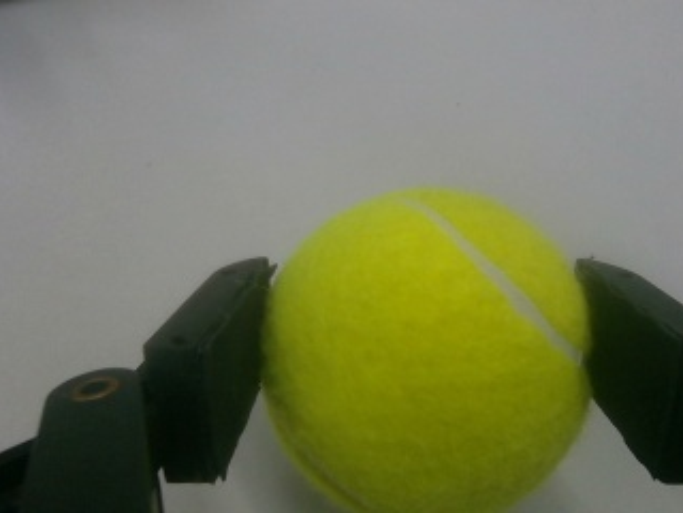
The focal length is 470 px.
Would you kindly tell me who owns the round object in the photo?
I'm sorry, but the photo doesn't show who owns it.
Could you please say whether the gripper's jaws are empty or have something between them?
Something is between them.
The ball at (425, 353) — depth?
~0.066 m
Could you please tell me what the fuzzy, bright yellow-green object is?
It is a tennis ball.
